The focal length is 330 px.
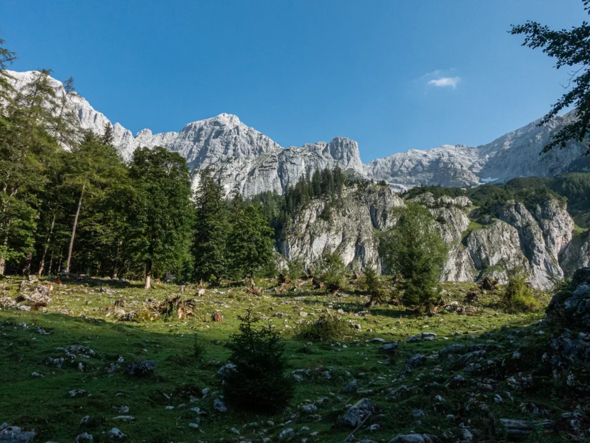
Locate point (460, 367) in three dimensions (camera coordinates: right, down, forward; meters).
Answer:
(4.84, 4.25, 9.58)

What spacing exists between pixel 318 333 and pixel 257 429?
1047 centimetres

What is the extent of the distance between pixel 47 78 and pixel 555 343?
41061 mm

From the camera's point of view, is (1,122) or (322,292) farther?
(322,292)

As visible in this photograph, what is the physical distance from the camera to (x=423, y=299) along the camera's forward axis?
2582cm

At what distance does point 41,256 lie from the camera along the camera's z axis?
36753 millimetres

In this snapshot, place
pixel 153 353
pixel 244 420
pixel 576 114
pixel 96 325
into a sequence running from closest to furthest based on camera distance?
pixel 244 420 < pixel 576 114 < pixel 153 353 < pixel 96 325

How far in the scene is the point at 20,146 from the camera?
26358 millimetres

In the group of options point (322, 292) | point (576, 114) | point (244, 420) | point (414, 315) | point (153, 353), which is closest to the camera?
point (244, 420)

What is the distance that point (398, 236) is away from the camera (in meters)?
28.8

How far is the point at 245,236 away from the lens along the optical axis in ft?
128

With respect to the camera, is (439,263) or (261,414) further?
(439,263)

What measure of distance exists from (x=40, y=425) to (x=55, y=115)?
38231 millimetres

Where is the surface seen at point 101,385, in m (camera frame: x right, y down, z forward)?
(-5.17, 4.37, 8.67)

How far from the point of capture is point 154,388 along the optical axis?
879cm

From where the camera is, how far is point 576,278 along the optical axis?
49.2ft

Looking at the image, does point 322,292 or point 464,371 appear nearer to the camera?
point 464,371

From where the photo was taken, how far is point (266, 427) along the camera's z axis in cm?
746

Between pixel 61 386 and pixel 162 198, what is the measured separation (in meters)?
22.7

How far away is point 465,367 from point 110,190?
3449 cm

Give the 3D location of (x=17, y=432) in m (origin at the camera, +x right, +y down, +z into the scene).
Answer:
(-4.90, 3.72, 5.73)

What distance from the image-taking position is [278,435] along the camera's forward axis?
269 inches

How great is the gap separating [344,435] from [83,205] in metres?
36.9
